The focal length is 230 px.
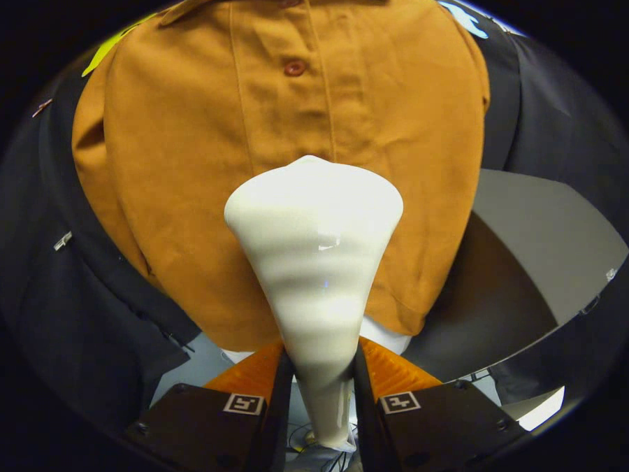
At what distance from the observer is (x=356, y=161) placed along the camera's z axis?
179mm

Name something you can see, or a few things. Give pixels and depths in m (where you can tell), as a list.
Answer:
- garment steamer (315, 265)
- orange button-up shirt (186, 161): 0.154 m
- grey panel (542, 237)
- small square marker (244, 403): 0.061 m

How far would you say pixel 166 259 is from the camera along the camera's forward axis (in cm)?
20.1

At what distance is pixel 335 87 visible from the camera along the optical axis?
13.7 centimetres

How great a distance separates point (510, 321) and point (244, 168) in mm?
294

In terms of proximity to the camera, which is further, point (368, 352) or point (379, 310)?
point (379, 310)

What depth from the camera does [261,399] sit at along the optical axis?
65 mm

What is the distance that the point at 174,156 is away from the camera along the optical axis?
0.486ft

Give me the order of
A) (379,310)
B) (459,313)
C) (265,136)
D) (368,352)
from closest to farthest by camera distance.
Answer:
1. (368,352)
2. (265,136)
3. (459,313)
4. (379,310)

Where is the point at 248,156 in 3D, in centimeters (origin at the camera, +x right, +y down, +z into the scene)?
(-5.2, -7.2, 16.5)

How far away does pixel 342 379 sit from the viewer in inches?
4.18

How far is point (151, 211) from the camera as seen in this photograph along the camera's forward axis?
0.168 metres

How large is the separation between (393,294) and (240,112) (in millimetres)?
295

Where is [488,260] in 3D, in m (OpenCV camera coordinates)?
(0.181, 0.027, 0.188)

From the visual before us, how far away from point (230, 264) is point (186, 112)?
168 mm

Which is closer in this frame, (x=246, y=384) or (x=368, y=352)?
(x=246, y=384)

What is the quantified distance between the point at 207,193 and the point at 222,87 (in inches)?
3.99

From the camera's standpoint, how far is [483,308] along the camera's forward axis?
0.626ft
